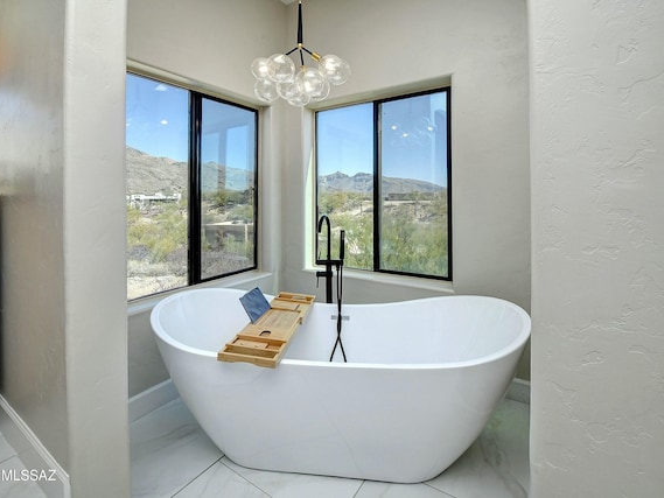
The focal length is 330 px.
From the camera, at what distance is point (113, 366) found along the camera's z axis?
1.17 meters

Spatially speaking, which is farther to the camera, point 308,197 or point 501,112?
point 308,197

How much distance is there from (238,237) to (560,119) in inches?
99.1

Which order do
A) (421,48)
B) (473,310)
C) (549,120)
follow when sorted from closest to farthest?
(549,120)
(473,310)
(421,48)

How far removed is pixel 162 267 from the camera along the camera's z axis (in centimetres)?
231

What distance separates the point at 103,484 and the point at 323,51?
3117 mm

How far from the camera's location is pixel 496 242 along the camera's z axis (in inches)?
88.1

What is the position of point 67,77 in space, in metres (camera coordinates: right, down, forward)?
(-0.82, -0.53, 1.02)

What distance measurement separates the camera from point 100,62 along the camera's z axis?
43.1 inches

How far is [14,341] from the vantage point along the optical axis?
4.81 feet

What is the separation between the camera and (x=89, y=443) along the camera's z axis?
1.12 meters

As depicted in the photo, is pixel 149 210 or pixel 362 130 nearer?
pixel 149 210

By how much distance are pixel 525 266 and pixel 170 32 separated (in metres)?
2.73

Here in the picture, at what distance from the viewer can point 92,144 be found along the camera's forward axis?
1.08m

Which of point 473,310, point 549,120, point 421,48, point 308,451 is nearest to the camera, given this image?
point 549,120

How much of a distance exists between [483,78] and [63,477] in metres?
2.90

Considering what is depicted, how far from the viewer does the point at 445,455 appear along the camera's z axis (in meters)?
1.46

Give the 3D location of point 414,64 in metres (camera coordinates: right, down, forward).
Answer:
(0.60, -1.34, 2.44)

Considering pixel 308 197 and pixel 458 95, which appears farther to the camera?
pixel 308 197

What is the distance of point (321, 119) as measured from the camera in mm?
3104

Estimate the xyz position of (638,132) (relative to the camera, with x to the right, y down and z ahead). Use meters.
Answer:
(0.67, -0.25, 0.73)

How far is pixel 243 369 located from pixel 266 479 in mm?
568

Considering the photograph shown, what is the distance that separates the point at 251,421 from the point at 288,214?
6.55 ft
